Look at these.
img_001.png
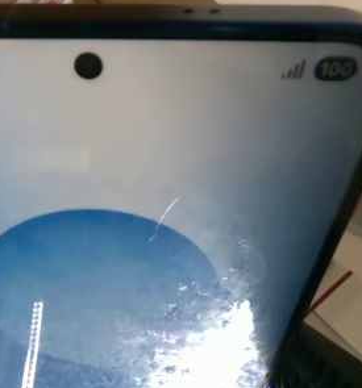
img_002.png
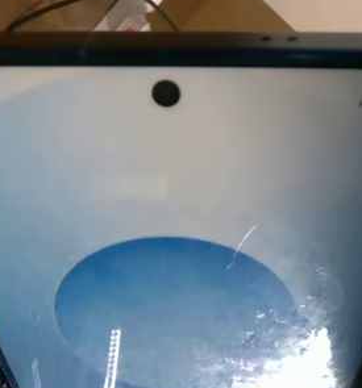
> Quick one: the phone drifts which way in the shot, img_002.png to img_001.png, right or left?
Left.
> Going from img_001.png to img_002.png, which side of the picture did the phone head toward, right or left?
Right.
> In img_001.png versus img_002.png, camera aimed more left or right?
Right.
